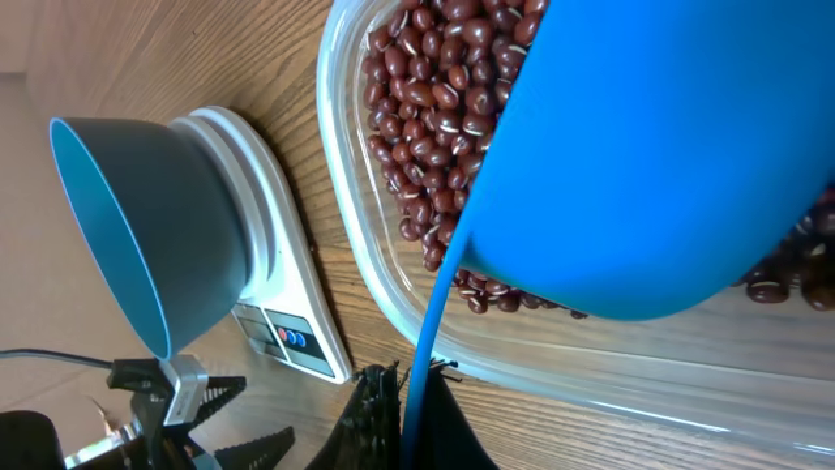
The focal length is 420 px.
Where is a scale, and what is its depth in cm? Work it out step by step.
Location: (279, 312)
Edge pixels: (211, 106), (302, 370)
Size in the image = √((302 - 211)² + (370 - 106)²) = 279 px
Actual size ≈ 21.6 cm
Distance from the camera = focal length × actual size / size in the image = 420 × 21.6 / 279 = 32.5 cm
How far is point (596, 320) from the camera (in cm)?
17.5
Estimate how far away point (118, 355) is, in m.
0.96
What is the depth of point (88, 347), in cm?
92.4
